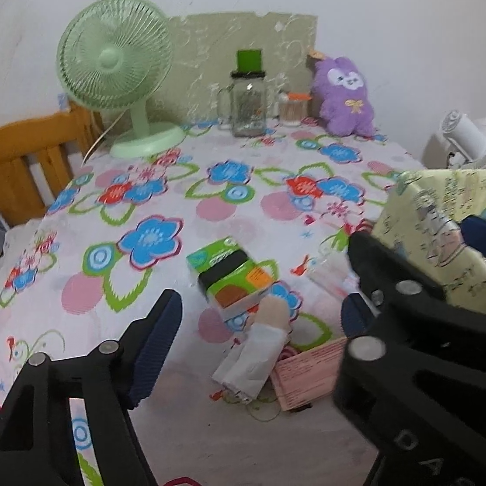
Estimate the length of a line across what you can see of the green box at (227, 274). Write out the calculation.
Actual size ≈ 5.4 cm
Edge pixels: (204, 295), (249, 256)
Size in the image = √((249 − 204)² + (295 − 256)²) = 60 px
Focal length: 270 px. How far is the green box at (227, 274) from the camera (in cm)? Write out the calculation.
Distance from the camera = focal length × actual size / size in the image = 270 × 5.4 / 60 = 24.3 cm
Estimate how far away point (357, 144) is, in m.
0.524
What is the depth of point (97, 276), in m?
0.253
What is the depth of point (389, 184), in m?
0.402
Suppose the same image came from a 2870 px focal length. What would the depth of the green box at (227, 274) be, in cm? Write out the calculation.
Distance from the camera = focal length × actual size / size in the image = 2870 × 5.4 / 60 = 258.3 cm
